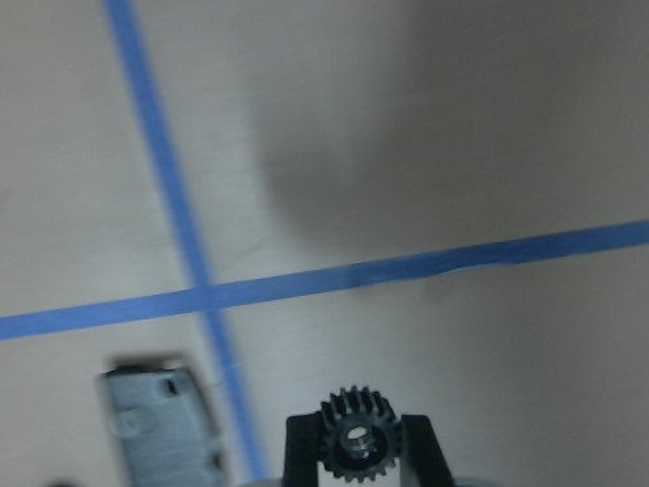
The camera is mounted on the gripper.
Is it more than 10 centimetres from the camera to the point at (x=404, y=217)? Yes
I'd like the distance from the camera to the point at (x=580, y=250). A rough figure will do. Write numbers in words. Twenty-four centimetres
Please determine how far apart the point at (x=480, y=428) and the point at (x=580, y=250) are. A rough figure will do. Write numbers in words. Nine centimetres
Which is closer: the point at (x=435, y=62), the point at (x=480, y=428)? The point at (x=435, y=62)
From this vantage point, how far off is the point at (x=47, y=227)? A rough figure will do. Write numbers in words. Twenty-four centimetres
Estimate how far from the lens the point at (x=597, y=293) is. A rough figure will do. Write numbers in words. Twenty-four centimetres
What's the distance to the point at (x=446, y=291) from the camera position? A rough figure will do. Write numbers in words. Twenty-four centimetres
